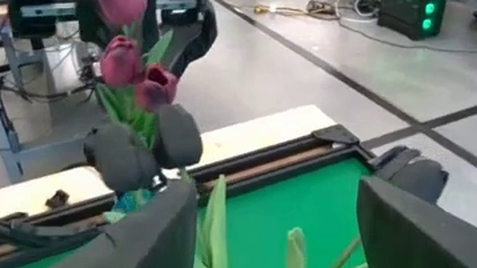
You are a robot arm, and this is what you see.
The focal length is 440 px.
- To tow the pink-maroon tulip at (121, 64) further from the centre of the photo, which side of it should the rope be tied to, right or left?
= left
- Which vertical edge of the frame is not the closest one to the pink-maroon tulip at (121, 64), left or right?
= right
